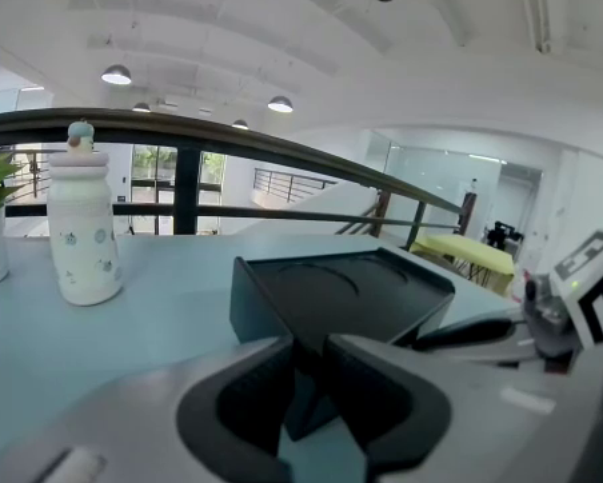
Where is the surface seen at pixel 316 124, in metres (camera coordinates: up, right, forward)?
(2.893, 0.373, 4.551)

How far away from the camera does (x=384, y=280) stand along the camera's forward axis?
0.210m

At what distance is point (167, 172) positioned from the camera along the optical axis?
17.809 feet

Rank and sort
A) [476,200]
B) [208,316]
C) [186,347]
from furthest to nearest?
[476,200] → [208,316] → [186,347]

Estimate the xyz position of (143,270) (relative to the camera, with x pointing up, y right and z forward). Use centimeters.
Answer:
(-4.5, -24.4, 26.4)

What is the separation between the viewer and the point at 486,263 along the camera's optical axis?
98.8 cm

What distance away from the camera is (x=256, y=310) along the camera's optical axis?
0.478ft

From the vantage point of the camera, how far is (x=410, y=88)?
271.2 cm

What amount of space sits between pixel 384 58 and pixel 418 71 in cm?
84.5

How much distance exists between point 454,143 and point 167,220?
7.675m

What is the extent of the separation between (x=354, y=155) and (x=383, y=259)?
424.3 centimetres

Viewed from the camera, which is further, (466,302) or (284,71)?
(284,71)

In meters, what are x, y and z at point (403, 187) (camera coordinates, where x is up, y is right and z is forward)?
(0.301, 0.567, 1.027)

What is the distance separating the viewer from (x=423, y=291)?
0.203 metres

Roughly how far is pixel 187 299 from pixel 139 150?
23.456ft

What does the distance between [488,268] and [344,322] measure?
141.6 cm

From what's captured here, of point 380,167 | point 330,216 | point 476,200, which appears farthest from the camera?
point 380,167

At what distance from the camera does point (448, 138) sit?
3333 millimetres

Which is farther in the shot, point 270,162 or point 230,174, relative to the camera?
point 230,174

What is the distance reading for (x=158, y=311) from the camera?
0.659ft

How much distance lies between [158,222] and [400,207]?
6836mm

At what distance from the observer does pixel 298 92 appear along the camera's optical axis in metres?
4.720

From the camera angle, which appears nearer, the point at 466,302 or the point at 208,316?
the point at 208,316
